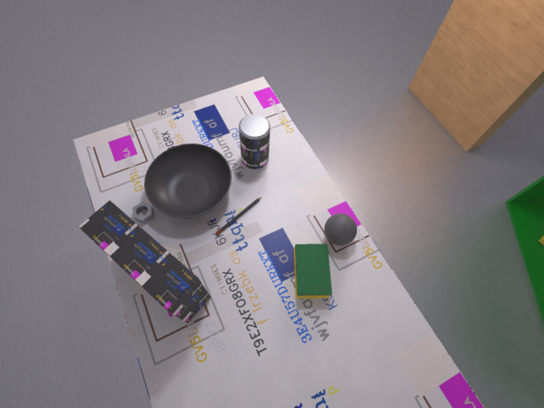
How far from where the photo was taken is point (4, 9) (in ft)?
6.62

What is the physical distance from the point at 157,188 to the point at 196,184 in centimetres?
8.5

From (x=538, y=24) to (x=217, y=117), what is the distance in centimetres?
119.5

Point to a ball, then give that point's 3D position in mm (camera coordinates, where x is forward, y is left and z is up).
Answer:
(340, 229), at (649, -134, -50)

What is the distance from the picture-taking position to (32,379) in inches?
45.21

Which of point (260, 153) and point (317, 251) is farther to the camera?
point (260, 153)

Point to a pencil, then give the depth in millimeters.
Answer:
[237,216], 715 millimeters

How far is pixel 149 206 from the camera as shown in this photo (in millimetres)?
704

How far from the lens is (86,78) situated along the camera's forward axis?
178.6 cm

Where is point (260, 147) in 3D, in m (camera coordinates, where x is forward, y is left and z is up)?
(0.700, 0.025, 0.120)

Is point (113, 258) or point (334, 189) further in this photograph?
point (334, 189)

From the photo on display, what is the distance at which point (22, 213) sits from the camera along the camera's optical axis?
4.666ft

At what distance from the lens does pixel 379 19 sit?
210.2 centimetres

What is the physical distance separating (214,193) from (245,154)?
11.2 centimetres

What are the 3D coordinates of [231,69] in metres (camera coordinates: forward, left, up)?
(1.857, 0.228, 0.760)

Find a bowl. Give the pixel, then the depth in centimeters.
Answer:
(188, 181), 75.4 centimeters

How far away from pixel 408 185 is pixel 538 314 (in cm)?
71.1

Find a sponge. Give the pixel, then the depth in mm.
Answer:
[312,271], 638 mm

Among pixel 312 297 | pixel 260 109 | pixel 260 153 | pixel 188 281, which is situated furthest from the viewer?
pixel 260 109

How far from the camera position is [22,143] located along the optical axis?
1583mm

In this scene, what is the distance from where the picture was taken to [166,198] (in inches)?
28.53
